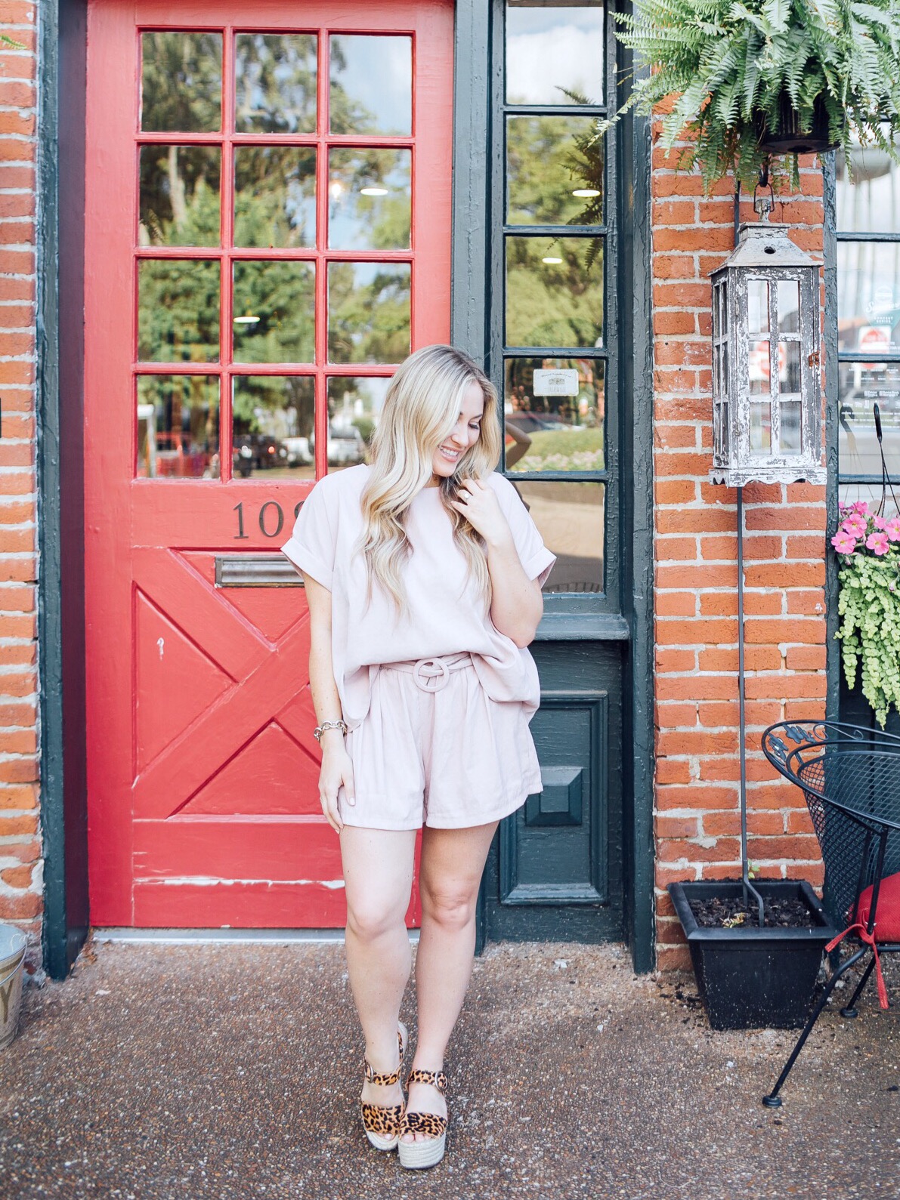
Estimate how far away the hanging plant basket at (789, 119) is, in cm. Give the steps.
Edge pixels: (755, 120), (829, 120)
Actual span ≈ 20.5 cm
Apparent span = 829 - 755 = 74 px
Focal length ≈ 1060 px
Depth = focal length * actual span / apparent span = 1060 * 20.5 / 74 = 293.6 cm
